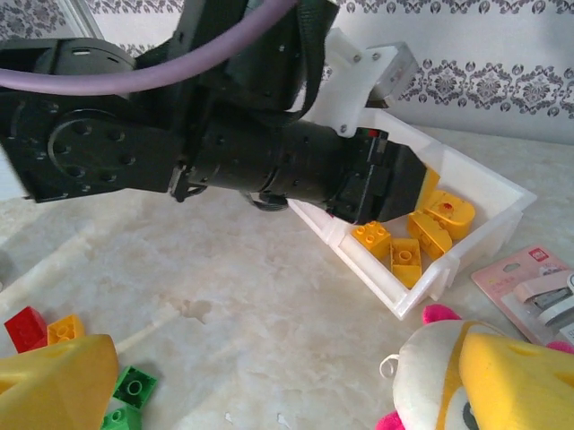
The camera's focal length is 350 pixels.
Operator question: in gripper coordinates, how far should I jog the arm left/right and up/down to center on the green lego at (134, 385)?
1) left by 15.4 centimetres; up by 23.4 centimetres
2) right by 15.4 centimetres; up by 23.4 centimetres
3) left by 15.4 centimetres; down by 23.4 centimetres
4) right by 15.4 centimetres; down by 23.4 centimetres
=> 3) left by 15.4 centimetres; down by 23.4 centimetres
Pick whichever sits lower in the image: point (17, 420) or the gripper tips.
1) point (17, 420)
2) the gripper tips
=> 1) point (17, 420)
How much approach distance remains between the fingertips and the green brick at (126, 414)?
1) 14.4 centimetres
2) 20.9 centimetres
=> 1) 14.4 centimetres
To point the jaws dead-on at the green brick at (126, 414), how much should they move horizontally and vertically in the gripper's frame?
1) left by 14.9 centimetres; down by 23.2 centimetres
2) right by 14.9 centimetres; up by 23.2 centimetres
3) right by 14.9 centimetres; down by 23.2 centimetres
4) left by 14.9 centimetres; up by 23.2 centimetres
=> 1) left by 14.9 centimetres; down by 23.2 centimetres
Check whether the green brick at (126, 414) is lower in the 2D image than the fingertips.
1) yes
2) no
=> 1) yes
